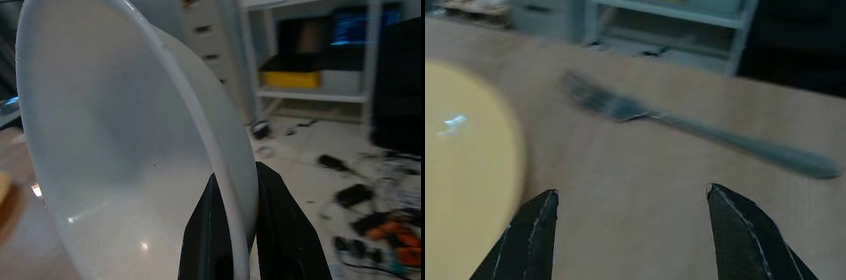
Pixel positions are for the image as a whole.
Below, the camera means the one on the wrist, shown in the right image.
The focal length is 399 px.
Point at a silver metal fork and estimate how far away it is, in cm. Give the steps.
Location: (696, 127)
Edges: (561, 84), (834, 177)
Apparent span = √((834 - 561)² + (177 - 84)²) = 288 px
Real span ≈ 17.7 cm
Distance = focal length × real span / apparent span = 399 × 17.7 / 288 = 24.5 cm
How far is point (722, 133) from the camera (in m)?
0.241
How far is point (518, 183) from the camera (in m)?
0.204
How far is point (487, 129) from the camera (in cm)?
22.8
